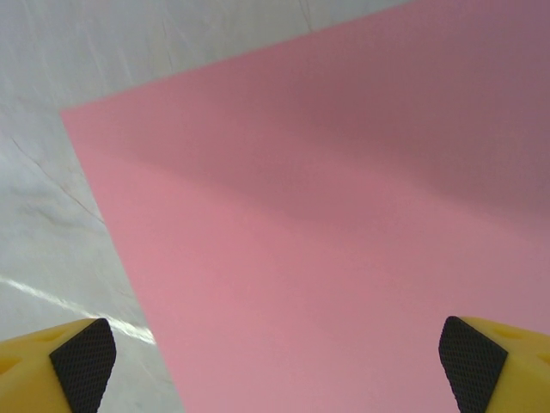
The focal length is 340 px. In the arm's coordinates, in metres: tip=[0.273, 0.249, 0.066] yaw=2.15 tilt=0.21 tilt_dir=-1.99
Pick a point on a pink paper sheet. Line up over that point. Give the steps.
Pink paper sheet: at (321, 194)
Where the gripper would land: (290, 253)
Offset right in the picture ≈ 0.013 m
Offset up in the picture ≈ 0.026 m
Picture right, in the arm's axes = (cos(yaw), sin(yaw)) = (cos(2.15), sin(2.15)) = (-0.547, 0.837)
Picture up, in the arm's axes = (-sin(yaw), cos(yaw)) = (-0.837, -0.547)
Move = offset right × picture right + offset up × picture up = 0.013 × (-0.547, 0.837) + 0.026 × (-0.837, -0.547) = (-0.029, -0.003) m
New position = tip + move = (0.273, 0.249) + (-0.029, -0.003) = (0.244, 0.246) m
Distance to move = √((-0.029)² + (-0.003)²) = 0.029 m
Lined up before moving (within 0.02 m)? 0.029 ≥ 0.02, so no
